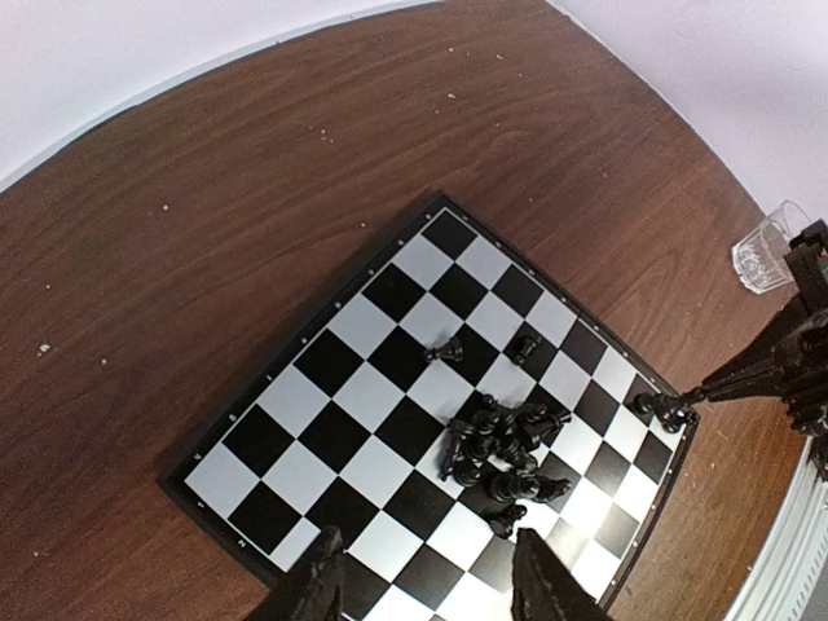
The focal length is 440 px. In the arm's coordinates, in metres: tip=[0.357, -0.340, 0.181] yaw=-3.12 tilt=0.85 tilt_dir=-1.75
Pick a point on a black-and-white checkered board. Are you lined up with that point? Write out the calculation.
Black-and-white checkered board: at (334, 439)
Spot straight below the gripper: (370, 519)
Gap right in the picture ≈ -0.022 m
Gap up in the picture ≈ 0.045 m
Picture right, in the arm's axes = (cos(yaw), sin(yaw)) = (cos(-3.12), sin(-3.12)) = (-1.000, -0.022)
Picture up, in the arm's axes = (-sin(yaw), cos(yaw)) = (0.022, -1.000)
Move = gap right × picture right + gap up × picture up = -0.022 × (-1.000, -0.022) + 0.045 × (0.022, -1.000) = (0.023, -0.045) m
Goal = tip + move = (0.357, -0.340) + (0.023, -0.045) = (0.380, -0.385) m
Distance to move = √(0.023² + (-0.045)²) = 0.051 m
Lined up (within 0.02 m)? 0.051 ≥ 0.02, so no
